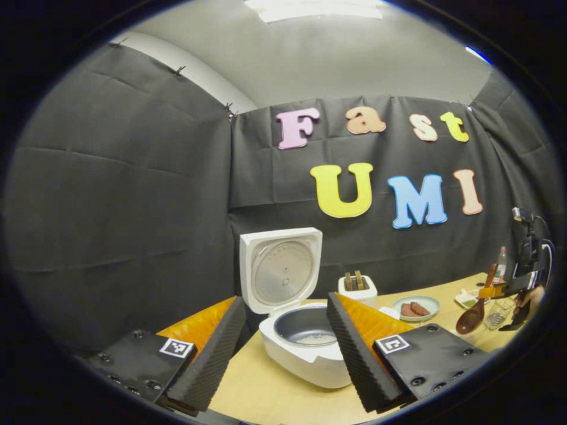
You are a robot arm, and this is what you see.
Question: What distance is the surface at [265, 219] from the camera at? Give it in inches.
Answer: About 44.6 inches.

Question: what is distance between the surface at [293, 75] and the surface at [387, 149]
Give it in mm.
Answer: About 2222 millimeters.

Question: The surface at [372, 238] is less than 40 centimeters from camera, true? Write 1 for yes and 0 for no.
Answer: 0

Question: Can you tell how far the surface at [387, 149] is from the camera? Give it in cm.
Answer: About 96.6 centimeters.

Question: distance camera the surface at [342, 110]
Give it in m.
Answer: About 1.092 meters.

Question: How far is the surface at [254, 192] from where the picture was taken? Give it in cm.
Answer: About 118.5 centimeters.

